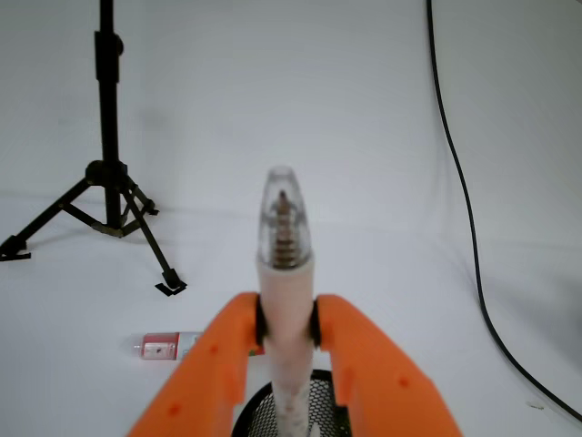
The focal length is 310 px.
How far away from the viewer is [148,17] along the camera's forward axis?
0.351m

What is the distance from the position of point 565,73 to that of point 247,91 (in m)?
0.506

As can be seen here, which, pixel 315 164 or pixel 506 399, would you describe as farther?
pixel 315 164

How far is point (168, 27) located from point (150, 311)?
0.316m

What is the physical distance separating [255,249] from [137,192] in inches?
6.40

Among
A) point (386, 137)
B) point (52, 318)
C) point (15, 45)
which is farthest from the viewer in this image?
point (386, 137)

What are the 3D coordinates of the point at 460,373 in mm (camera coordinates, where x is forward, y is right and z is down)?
(320, 164, 154)

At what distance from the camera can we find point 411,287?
0.432 meters

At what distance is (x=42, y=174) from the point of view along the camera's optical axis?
15.51 inches

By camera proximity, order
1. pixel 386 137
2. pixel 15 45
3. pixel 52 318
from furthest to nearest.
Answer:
pixel 386 137 > pixel 15 45 > pixel 52 318

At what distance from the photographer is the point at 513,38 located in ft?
1.471

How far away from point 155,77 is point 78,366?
1.047ft

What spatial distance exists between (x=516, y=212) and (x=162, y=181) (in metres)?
0.638

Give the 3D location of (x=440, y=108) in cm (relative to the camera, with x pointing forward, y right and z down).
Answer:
(47.4, 21.2, -17.6)

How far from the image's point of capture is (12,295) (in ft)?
0.901

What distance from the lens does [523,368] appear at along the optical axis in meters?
0.338

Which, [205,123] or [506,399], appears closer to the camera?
[506,399]

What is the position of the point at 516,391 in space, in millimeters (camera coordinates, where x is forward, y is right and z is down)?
(315, 219, 172)

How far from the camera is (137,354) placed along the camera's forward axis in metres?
0.256

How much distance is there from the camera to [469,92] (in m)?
0.474

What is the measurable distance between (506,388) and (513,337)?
98 millimetres

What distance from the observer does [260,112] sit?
42.1cm

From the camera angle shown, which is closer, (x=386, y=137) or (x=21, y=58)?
(x=21, y=58)
